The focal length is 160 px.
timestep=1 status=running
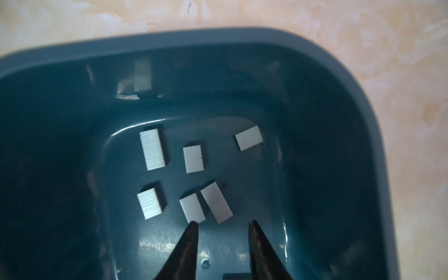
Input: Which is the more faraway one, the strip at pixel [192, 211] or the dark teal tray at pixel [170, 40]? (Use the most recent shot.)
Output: Of the strip at pixel [192, 211] and the dark teal tray at pixel [170, 40], the one farther from the camera is the strip.
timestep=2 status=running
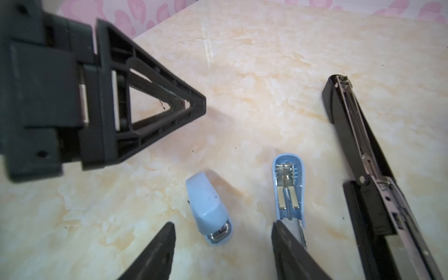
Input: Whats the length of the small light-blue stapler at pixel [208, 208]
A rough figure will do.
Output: Physically, the small light-blue stapler at pixel [208, 208] is about 65 mm in length.
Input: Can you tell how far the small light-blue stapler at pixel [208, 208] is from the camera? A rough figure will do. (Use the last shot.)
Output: Seen from the camera, the small light-blue stapler at pixel [208, 208] lies at a depth of 115 mm.
